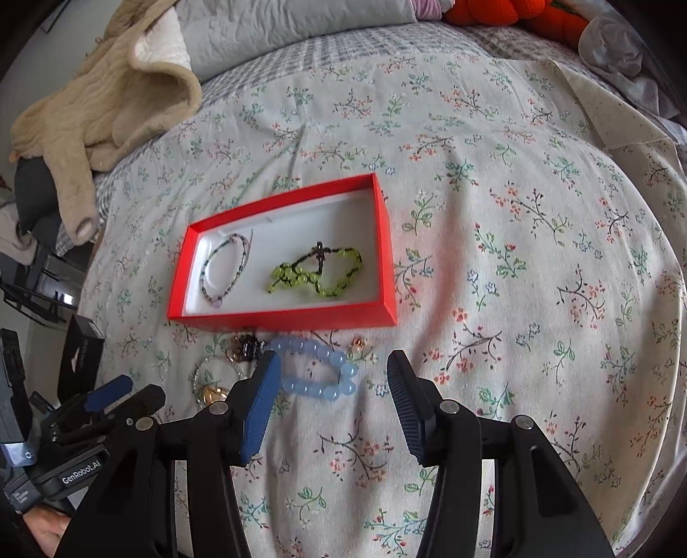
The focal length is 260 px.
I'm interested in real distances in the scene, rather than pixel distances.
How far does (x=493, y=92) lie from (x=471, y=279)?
0.297 metres

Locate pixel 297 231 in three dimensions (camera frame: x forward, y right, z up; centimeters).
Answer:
(19.5, -2.9, 4.4)

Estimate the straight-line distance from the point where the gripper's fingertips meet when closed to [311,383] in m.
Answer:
0.068

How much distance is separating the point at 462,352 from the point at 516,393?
0.175ft

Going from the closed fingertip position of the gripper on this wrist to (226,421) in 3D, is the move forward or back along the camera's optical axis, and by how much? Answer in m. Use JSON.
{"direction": "back", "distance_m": 0.059}

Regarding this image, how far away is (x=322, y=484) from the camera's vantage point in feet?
0.497

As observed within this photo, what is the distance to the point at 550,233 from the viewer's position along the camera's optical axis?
16.6 cm

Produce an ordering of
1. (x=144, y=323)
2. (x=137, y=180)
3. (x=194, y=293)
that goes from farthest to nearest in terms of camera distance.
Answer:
1. (x=137, y=180)
2. (x=144, y=323)
3. (x=194, y=293)

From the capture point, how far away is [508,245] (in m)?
0.177

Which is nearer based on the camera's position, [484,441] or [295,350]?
[484,441]

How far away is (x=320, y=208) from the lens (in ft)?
0.620

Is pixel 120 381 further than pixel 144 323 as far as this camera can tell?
No

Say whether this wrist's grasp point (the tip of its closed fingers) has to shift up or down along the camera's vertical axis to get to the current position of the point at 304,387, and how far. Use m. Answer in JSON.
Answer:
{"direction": "down", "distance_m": 0.035}

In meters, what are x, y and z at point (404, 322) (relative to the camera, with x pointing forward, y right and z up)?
(0.184, 0.049, -0.023)

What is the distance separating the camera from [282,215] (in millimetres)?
199

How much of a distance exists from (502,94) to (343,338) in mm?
381

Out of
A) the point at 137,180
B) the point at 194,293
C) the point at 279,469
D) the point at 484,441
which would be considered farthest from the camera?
the point at 137,180

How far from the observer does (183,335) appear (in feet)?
0.802

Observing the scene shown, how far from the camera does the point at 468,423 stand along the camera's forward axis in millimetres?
66

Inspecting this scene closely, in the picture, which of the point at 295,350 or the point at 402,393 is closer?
the point at 402,393

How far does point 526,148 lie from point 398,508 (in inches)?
13.42

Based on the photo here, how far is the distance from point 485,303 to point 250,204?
195 mm

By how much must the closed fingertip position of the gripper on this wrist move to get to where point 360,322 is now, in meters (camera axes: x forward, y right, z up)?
(0.045, 0.015, 0.015)

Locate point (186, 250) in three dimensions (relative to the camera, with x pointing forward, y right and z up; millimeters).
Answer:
(216, -138, 37)

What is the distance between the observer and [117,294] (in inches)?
12.31

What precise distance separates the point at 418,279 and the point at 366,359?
0.234ft

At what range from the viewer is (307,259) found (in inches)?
7.19
